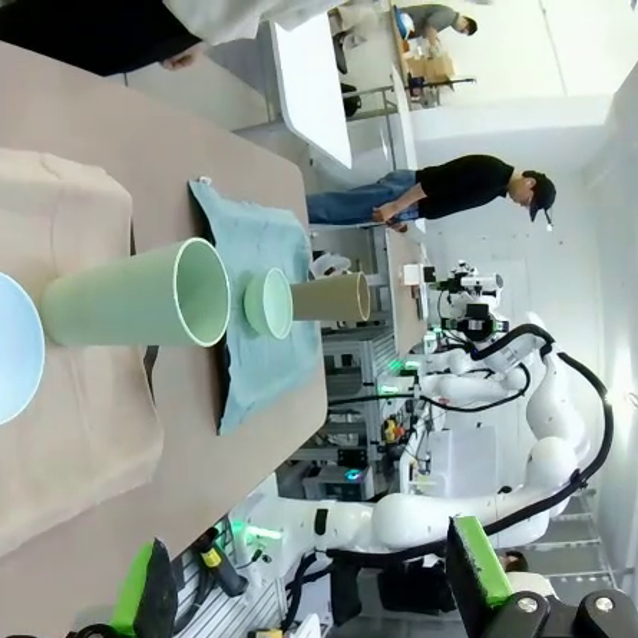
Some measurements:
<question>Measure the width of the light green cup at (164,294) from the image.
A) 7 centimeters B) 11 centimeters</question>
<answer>A)</answer>
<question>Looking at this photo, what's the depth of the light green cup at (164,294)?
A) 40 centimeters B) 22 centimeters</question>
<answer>A)</answer>
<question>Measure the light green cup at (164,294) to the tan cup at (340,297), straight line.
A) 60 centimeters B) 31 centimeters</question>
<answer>A)</answer>
